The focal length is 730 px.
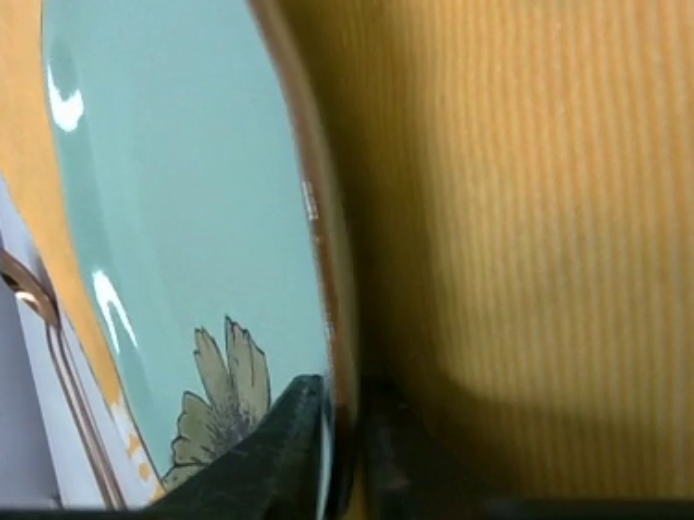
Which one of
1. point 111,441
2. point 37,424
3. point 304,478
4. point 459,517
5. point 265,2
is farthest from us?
point 37,424

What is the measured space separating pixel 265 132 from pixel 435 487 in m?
0.093

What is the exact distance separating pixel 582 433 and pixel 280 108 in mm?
84

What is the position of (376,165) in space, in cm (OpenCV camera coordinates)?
(0.5, -1.7, 13.5)

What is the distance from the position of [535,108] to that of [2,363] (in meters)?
0.626

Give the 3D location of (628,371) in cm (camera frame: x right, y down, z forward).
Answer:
(4.0, 1.6, 10.2)

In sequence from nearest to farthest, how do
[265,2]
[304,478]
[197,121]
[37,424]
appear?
[304,478], [265,2], [197,121], [37,424]

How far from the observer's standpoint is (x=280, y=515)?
0.080 meters

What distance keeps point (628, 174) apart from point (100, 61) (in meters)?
0.179

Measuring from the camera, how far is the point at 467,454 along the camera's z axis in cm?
13.2

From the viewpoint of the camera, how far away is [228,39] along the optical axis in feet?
0.524

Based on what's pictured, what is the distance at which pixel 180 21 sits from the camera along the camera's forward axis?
0.581 ft

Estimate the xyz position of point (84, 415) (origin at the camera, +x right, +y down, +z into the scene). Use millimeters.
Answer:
(-159, 94, 434)

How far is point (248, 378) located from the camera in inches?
7.73

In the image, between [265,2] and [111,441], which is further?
[111,441]

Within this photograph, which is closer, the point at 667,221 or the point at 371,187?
the point at 667,221

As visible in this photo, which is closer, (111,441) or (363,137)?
(363,137)

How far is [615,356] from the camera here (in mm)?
104

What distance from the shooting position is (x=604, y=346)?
0.106 metres

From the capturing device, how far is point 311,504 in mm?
121

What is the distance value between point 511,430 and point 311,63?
7.9 cm

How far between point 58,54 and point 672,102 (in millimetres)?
210

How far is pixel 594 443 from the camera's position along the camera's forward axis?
109mm
